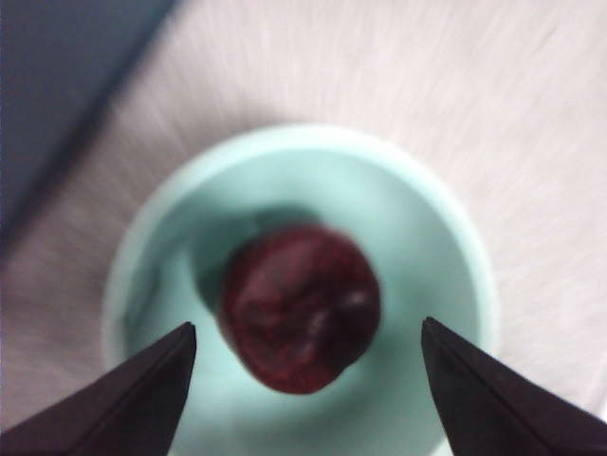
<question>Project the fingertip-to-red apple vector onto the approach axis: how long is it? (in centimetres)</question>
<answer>1</answer>
